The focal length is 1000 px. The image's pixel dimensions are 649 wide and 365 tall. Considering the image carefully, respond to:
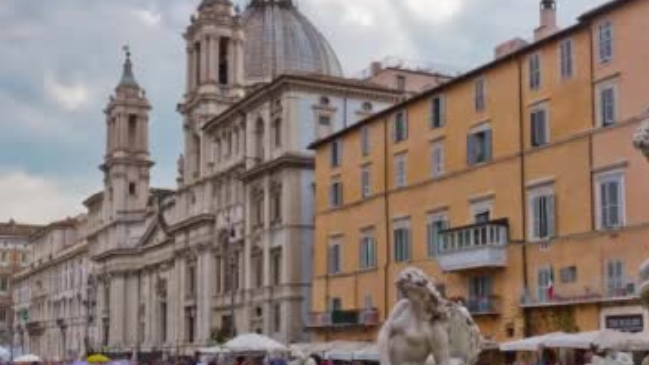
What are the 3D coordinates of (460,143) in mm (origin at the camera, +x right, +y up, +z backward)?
(5222, 1505, -38566)

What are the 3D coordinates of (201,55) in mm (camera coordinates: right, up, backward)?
(-8436, 8679, -68820)

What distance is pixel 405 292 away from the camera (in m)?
6.92

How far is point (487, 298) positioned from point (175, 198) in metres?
41.2

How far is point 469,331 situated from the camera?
9.60m

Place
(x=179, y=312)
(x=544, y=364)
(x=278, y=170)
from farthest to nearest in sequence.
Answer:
1. (x=179, y=312)
2. (x=278, y=170)
3. (x=544, y=364)

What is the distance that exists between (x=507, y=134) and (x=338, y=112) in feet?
67.1

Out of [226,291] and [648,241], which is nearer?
[648,241]

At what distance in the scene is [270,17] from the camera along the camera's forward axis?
7474cm

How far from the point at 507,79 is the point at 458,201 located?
5222mm

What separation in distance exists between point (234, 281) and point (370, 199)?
17697mm

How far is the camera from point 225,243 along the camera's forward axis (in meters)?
61.8

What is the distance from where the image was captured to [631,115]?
30.4 m

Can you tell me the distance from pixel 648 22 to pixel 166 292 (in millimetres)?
50936

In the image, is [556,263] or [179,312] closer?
[556,263]

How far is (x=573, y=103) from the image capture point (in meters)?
32.9

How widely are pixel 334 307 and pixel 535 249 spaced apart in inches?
599

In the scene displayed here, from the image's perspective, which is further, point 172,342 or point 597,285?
point 172,342

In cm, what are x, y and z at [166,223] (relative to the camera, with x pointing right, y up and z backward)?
(-1195, -311, -7578)

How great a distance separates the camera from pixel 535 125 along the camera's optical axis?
3465cm

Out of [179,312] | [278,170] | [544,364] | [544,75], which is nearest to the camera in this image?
[544,364]

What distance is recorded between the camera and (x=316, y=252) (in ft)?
162

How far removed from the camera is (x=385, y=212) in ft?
142
